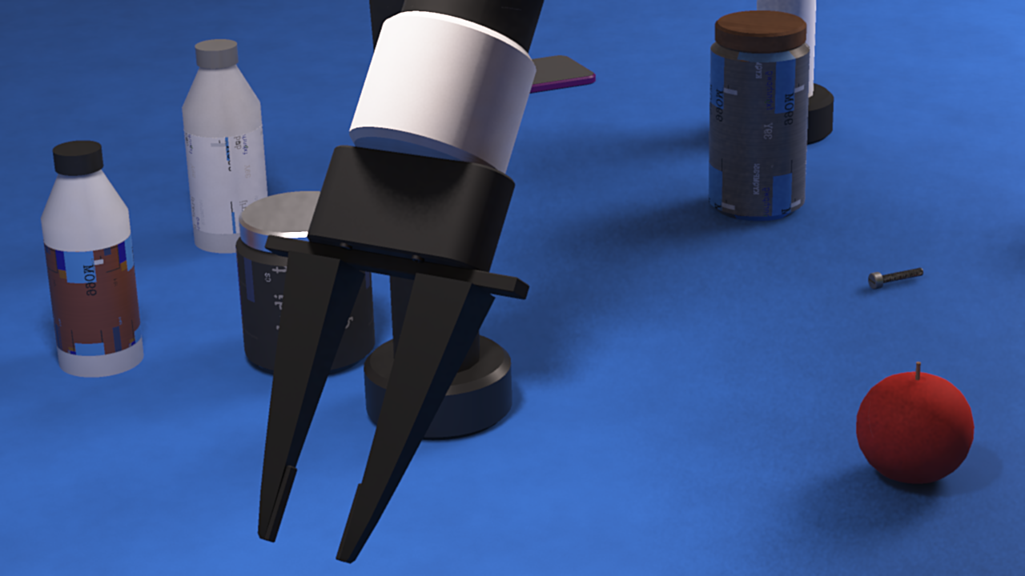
What's the camera's distance to the bolt located at (881,279)? Report lengths in feet.
Answer:
4.5 ft, roughly.
Need the closer of the jar located at (758,114) and the surface at (776,559) to the camera.
Answer:
The surface at (776,559), I think.
Give an estimate of the distance between the bolt located at (881,279) and the surface at (263,319). Report lengths in feet.
Answer:
I get 1.4 ft.
Say the depth of the bottle located at (90,266). Report lengths in feet.
Answer:
About 4.1 ft from the camera.
quick q: the surface at (735,184) farther from cam than the surface at (678,69)?
Answer:
no
Range to the surface at (725,66)? Report lengths in feet.
Answer:
The camera is 4.8 ft from the surface at (725,66).
